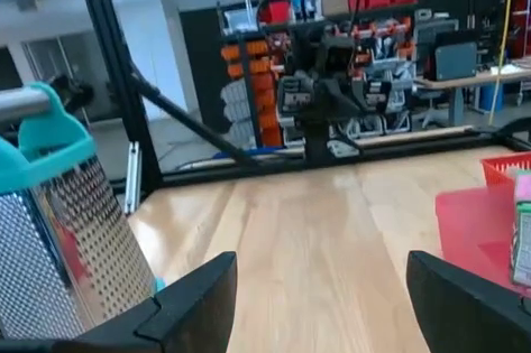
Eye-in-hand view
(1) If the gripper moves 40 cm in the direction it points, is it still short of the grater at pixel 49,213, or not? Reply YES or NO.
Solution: NO.
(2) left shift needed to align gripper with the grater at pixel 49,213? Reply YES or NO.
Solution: YES.
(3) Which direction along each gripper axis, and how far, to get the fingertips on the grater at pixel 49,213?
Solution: 19.4 cm to the left, 5.0 cm down, 16.3 cm forward.
